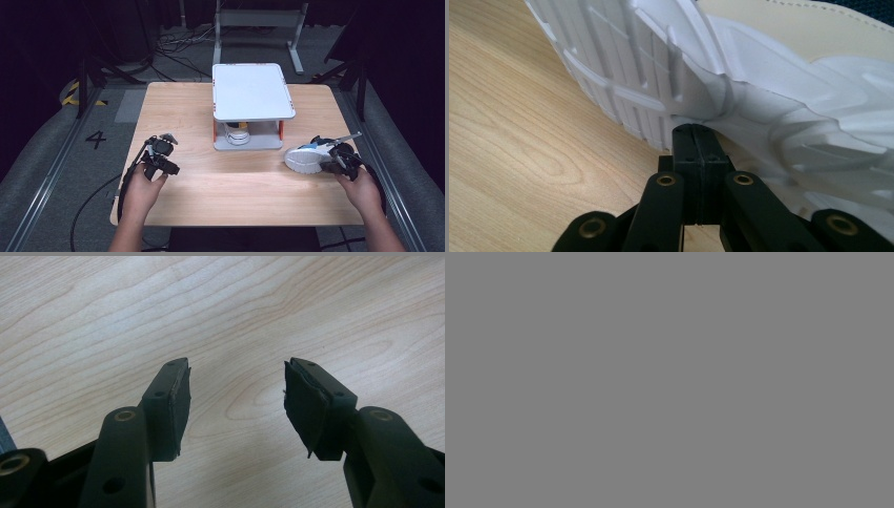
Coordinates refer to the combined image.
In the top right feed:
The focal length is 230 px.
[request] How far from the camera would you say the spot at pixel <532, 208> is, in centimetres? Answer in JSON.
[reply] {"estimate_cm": 14.0}
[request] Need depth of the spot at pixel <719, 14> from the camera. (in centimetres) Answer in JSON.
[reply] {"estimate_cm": 16.4}
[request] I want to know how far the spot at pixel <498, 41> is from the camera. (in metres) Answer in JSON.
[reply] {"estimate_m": 0.156}
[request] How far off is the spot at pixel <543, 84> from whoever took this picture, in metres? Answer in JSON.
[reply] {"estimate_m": 0.152}
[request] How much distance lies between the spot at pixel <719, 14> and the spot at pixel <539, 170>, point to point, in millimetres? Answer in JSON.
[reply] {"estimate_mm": 162}
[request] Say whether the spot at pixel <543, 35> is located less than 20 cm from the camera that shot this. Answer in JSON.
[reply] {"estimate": true}
